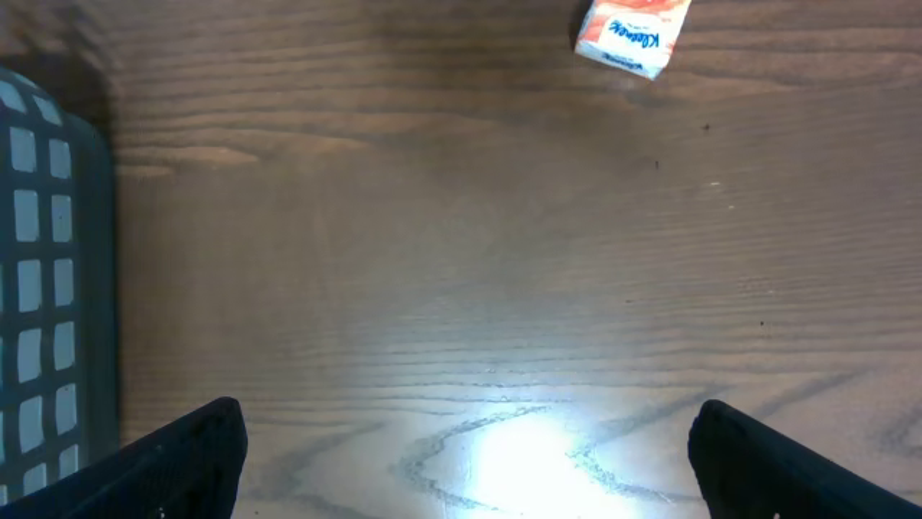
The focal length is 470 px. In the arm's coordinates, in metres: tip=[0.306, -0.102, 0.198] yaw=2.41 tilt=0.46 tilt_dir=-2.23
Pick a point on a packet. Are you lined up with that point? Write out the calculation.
Packet: pixel (628, 33)
Going straight down, the gripper lands at: (475, 313)
Gap right in the picture ≈ 0.087 m
Gap up in the picture ≈ 0.164 m
Picture right, in the arm's axes = (cos(yaw), sin(yaw)) = (cos(2.41), sin(2.41)) = (-0.744, 0.668)
Picture up, in the arm's axes = (-sin(yaw), cos(yaw)) = (-0.668, -0.744)
Move = gap right · picture right + gap up · picture up = 0.087 · (-0.744, 0.668) + 0.164 · (-0.668, -0.744) = (-0.174, -0.064) m
Target = tip + move = (0.306, -0.102) + (-0.174, -0.064) = (0.132, -0.166) m
Distance to move = √((-0.174)² + (-0.064)²) = 0.185 m
Lined up (within 0.02 m)? 0.185 ≥ 0.02, so no
